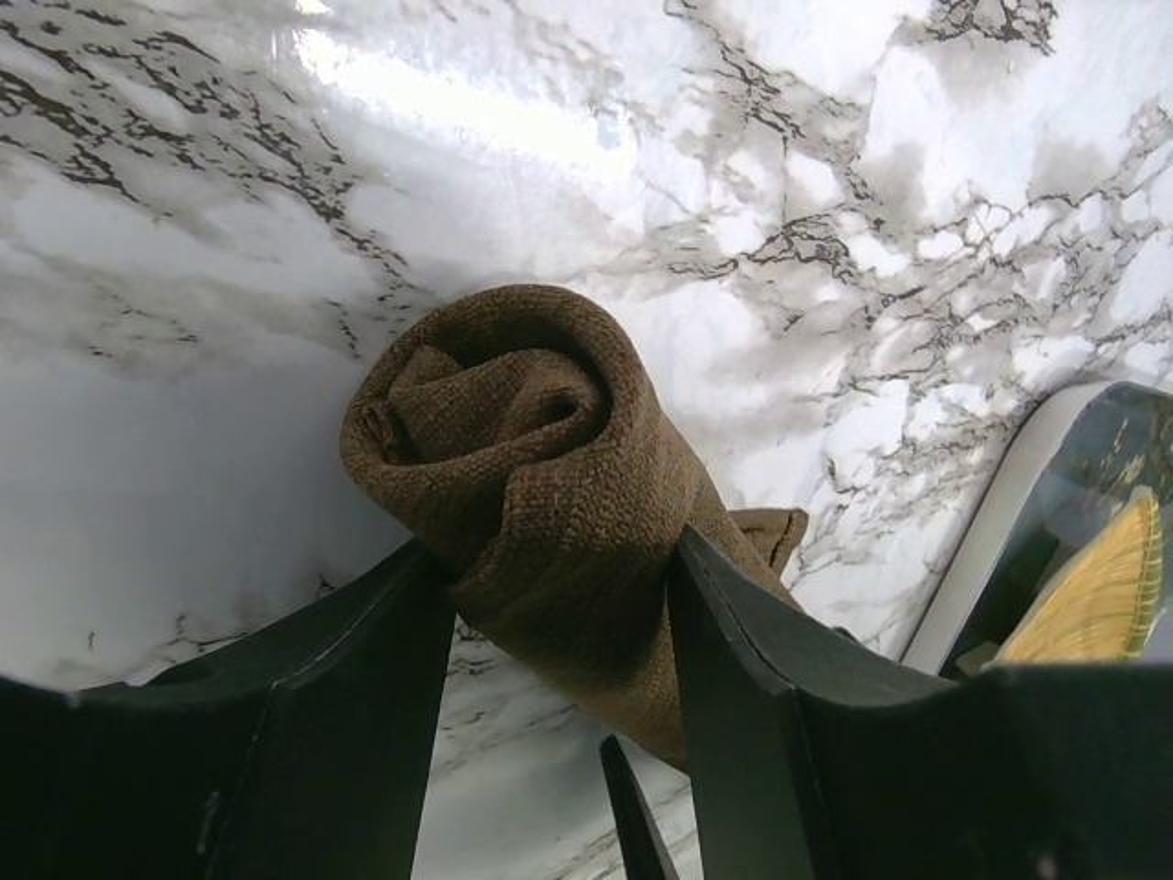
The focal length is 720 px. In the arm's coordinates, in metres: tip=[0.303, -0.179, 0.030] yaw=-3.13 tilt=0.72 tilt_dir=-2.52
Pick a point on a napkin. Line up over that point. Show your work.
Napkin: at (523, 429)
Going straight down, the gripper lands at: (560, 539)
Error right in the picture ≈ -0.013 m
Error up in the picture ≈ 0.033 m
Picture right, in the arm's axes = (cos(yaw), sin(yaw)) = (cos(-3.13), sin(-3.13)) = (-1.000, -0.012)
Picture up, in the arm's axes = (-sin(yaw), cos(yaw)) = (0.012, -1.000)
Move = error right * picture right + error up * picture up = -0.013 * (-1.000, -0.012) + 0.033 * (0.012, -1.000) = (0.013, -0.033) m
New position = tip + move = (0.303, -0.179) + (0.013, -0.033) = (0.316, -0.212) m
Length of the move = sqrt(0.013^2 + (-0.033)^2) = 0.035 m
Lined up to begin with (within 0.02 m)? 0.035 >= 0.02, so no
